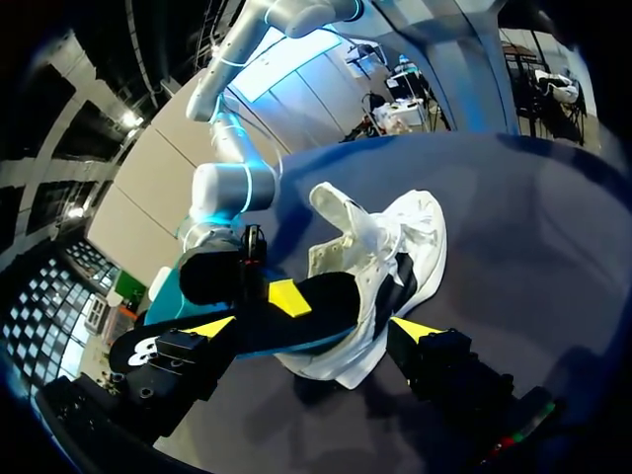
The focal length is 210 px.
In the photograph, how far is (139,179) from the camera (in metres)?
1.58

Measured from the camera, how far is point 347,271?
222 millimetres

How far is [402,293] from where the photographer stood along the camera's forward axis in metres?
0.20

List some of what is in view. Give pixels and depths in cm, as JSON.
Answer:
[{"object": "shoe", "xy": [405, 248], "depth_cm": 20.9}]

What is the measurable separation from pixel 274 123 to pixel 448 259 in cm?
230.4

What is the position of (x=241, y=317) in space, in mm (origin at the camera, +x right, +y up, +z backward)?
(-58, -61, -153)

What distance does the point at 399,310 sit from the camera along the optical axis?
0.21m

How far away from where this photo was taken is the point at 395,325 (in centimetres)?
9.1

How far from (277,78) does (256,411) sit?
2.19m

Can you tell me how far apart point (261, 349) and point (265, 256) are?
13.5 centimetres

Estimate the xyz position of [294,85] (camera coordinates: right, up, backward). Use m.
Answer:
(-0.225, 1.822, -1.925)

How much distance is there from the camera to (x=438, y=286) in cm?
22.5

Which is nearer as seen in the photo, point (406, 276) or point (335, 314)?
point (335, 314)

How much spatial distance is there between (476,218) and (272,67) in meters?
2.05

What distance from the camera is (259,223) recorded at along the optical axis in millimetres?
691

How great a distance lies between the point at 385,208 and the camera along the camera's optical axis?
367mm

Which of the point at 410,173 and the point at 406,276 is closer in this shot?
the point at 406,276

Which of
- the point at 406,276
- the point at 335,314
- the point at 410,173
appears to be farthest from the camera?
the point at 410,173
